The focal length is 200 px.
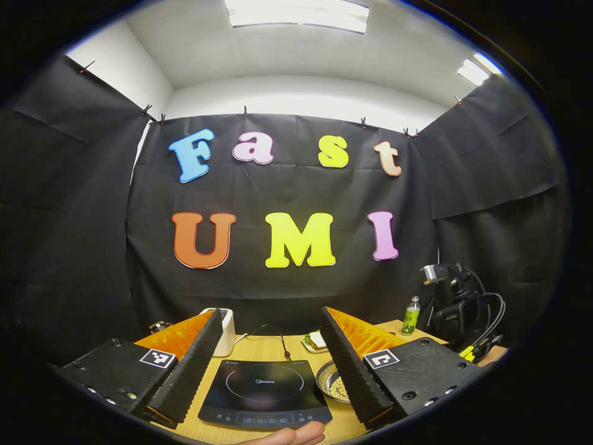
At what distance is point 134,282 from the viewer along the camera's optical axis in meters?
0.688

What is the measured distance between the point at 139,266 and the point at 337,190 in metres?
1.103

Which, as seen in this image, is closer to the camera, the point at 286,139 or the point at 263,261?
the point at 263,261

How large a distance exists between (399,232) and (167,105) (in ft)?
7.239

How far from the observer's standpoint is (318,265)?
2.962 ft

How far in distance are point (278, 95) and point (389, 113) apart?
2.877ft

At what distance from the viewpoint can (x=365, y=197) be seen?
1004 mm

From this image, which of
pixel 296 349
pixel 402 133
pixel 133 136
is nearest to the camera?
pixel 296 349

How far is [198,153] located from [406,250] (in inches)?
51.24

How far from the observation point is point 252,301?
31.30 inches

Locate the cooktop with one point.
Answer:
(263,390)

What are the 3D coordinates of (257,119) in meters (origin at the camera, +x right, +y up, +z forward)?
(-0.220, 0.720, 1.045)

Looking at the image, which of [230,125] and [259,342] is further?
[230,125]

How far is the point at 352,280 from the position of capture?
2.919 feet

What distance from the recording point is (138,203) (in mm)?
781

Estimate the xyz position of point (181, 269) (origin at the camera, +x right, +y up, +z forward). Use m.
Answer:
(-0.523, -0.249, 0.775)

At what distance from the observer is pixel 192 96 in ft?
4.055

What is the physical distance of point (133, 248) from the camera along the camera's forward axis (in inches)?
28.24
